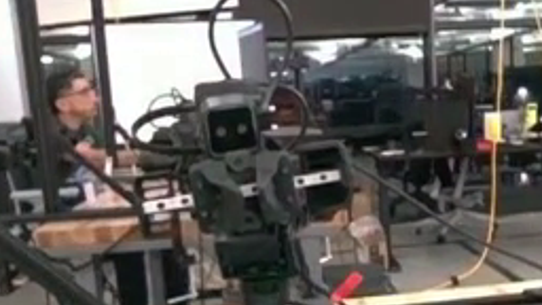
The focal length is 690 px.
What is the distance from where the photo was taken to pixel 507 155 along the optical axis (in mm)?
4301

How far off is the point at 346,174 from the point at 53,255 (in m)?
1.301

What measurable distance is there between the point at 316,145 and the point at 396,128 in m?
3.883

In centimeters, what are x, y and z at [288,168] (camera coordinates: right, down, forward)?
(1.8, 1.5, 61.1)

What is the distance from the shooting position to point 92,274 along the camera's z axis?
1.752m

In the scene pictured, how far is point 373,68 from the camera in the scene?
15.488 feet

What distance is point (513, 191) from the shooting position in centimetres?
461.3

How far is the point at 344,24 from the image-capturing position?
15.512 feet

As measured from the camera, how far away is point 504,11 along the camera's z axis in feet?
15.317

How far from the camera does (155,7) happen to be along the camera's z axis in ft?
15.647

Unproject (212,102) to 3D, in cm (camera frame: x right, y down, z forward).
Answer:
(-4.9, -4.3, 63.5)

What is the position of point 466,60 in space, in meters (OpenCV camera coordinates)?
(1.364, -0.641, 4.734)

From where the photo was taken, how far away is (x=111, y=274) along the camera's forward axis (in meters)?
1.812

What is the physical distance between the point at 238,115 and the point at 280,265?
19.6 cm

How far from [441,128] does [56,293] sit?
361.3cm

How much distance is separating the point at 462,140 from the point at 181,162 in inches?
144.33

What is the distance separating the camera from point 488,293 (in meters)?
0.820
